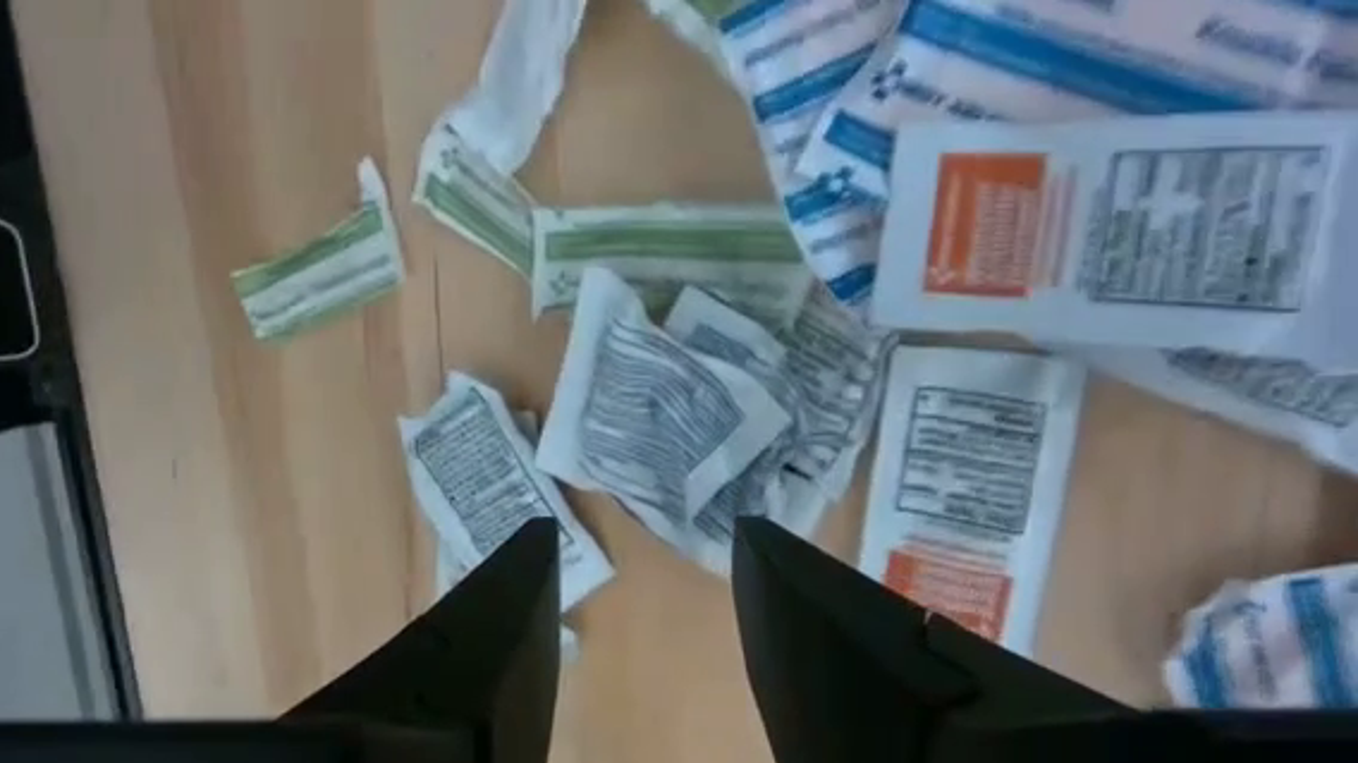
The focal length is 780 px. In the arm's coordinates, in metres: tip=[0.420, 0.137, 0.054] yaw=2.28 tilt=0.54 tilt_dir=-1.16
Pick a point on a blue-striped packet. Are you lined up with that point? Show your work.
Blue-striped packet: pixel (1265, 656)
Going straight down, the gripper lands at: (771, 477)
Error right in the image ≈ 0.080 m
Error up in the image ≈ -0.021 m
Image right, in the arm's axes = (cos(yaw), sin(yaw)) = (cos(2.28), sin(2.28)) = (-0.651, 0.759)
Image up, in the arm's axes = (-sin(yaw), cos(yaw)) = (-0.759, -0.651)
Move = error right × image right + error up × image up = 0.080 × (-0.651, 0.759) + (-0.021) × (-0.759, -0.651) = (-0.036, 0.074) m
New position = tip + move = (0.420, 0.137) + (-0.036, 0.074) = (0.384, 0.211) m
Length of the move = √((-0.036)² + 0.074²) = 0.082 m
Lined up (within 0.02 m)? 0.082 ≥ 0.02, so no
